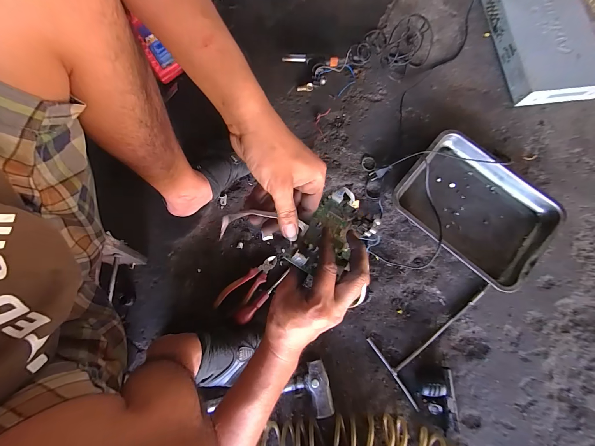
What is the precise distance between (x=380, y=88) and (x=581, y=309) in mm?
729

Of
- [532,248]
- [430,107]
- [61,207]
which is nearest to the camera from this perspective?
[61,207]

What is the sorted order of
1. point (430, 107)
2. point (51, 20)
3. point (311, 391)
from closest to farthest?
point (51, 20)
point (311, 391)
point (430, 107)

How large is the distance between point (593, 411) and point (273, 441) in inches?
27.43

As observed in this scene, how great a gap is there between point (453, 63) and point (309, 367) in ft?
2.889

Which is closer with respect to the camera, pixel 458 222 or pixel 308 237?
pixel 308 237

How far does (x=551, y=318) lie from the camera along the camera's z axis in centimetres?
62.0

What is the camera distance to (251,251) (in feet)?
2.147

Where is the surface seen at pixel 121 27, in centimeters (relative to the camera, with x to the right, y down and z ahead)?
(-16.0, -17.9, 24.2)

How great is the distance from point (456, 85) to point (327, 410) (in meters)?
0.875

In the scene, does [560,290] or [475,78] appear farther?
[475,78]

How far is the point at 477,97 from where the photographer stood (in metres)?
0.732

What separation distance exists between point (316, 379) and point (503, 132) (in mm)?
785

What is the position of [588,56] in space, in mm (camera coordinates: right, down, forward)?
(763, -437, 696)

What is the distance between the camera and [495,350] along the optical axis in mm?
606

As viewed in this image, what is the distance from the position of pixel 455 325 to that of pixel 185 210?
67.6 cm

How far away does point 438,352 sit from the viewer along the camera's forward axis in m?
0.603

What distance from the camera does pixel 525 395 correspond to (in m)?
0.582

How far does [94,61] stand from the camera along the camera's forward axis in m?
0.230

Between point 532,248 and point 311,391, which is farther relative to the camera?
point 532,248

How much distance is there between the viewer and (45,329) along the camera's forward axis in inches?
7.93

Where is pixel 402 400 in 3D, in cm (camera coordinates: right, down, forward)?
(23.1, 38.9, 58.3)

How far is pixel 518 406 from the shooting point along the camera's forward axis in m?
0.579
